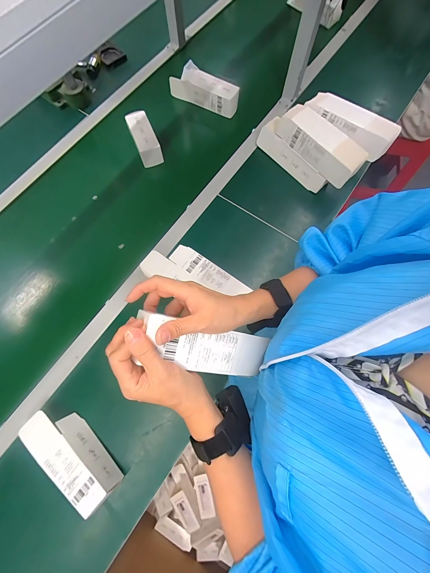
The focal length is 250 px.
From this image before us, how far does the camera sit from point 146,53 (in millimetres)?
862

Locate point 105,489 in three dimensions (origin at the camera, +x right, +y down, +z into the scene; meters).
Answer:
(-0.193, 0.360, 0.447)

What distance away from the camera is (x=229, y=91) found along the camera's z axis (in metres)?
0.75

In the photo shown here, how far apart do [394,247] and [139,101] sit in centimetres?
92.8

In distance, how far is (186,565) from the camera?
0.96 m

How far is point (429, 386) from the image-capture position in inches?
6.47

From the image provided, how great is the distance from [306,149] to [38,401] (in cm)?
86.2

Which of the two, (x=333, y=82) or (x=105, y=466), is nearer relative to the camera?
(x=105, y=466)

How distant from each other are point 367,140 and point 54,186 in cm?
92.1

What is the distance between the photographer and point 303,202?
2.312ft

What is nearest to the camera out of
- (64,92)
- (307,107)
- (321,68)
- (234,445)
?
(234,445)

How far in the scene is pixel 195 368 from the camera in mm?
307

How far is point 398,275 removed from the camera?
0.22 m

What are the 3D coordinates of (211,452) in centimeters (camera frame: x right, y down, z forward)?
(-0.4, 18.0, 27.4)

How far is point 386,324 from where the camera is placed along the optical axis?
0.535ft

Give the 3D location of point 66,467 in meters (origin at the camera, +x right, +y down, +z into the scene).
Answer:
(-0.274, 0.334, 0.463)

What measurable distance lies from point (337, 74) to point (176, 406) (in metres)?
1.36

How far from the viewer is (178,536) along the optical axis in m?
1.05

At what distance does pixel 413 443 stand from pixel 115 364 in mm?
244

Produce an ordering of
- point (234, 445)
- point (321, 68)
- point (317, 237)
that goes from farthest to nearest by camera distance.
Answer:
point (321, 68)
point (317, 237)
point (234, 445)

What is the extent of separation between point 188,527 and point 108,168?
4.556ft

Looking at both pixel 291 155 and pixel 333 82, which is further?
pixel 333 82

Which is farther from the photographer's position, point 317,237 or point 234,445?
point 317,237
